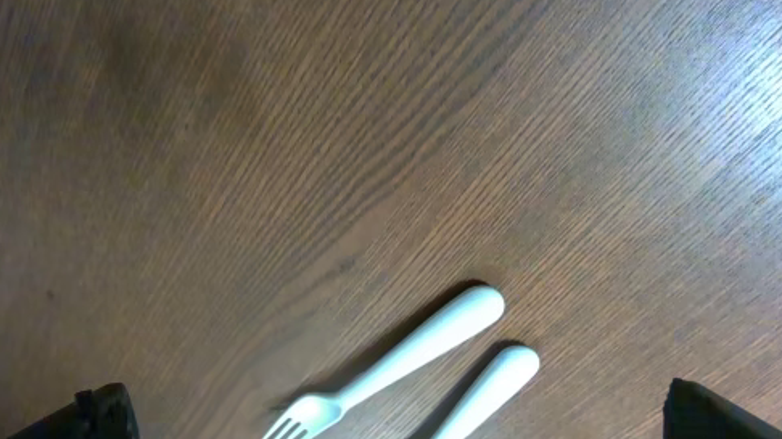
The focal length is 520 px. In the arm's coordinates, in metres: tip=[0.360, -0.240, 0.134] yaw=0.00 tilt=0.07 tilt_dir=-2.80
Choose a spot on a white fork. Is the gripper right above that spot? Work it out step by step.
White fork: at (472, 312)
Where the gripper would land: (408, 159)
Offset right in the picture ≈ 0.031 m
Offset up in the picture ≈ -0.072 m
Picture right, in the arm's axes = (cos(yaw), sin(yaw)) = (cos(0.00), sin(0.00)) = (1.000, 0.000)
Picture up, in the arm's axes = (-sin(yaw), cos(yaw)) = (0.000, 1.000)
Move = offset right × picture right + offset up × picture up = 0.031 × (1.000, 0.000) + (-0.072) × (0.000, 1.000) = (0.031, -0.072) m
Target = tip + move = (0.360, -0.240) + (0.031, -0.072) = (0.391, -0.312) m
Length of the move = √(0.031² + (-0.072)²) = 0.078 m
Lined up (within 0.02 m)? 0.078 ≥ 0.02, so no
